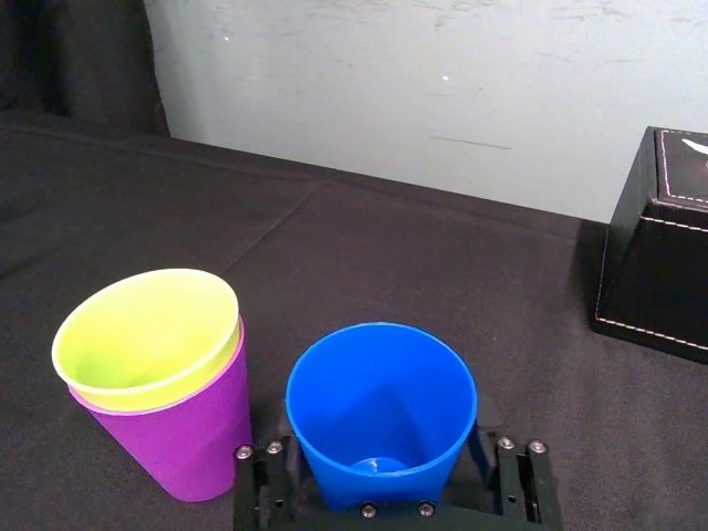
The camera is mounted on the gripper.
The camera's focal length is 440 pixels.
**Question:** please estimate depth for the surface at column 586, row 451
[A] 12.8 cm
[B] 21.6 cm
**Answer:** B

**Question:** please estimate depth for the surface at column 403, row 248
[A] 130.9 cm
[B] 35.9 cm
[C] 68.6 cm
[D] 250.1 cm
**Answer:** B

**Question:** please estimate depth for the surface at column 458, row 268
[A] 33.7 cm
[B] 59.4 cm
**Answer:** A

**Question:** please estimate depth for the surface at column 680, row 367
[A] 269.9 cm
[B] 25.7 cm
[C] 123.2 cm
[D] 56.3 cm
**Answer:** B

**Question:** please estimate depth for the surface at column 93, row 456
[A] 13.0 cm
[B] 21.6 cm
[C] 35.8 cm
[D] 7.8 cm
**Answer:** B

**Question:** please estimate depth for the surface at column 218, row 115
[A] 42.1 cm
[B] 20.5 cm
[C] 86.5 cm
[D] 177.5 cm
**Answer:** C

**Question:** What depth does the camera see the surface at column 387, row 47 at?
[A] 64.2 cm
[B] 39.3 cm
[C] 105.0 cm
[D] 24.1 cm
**Answer:** A

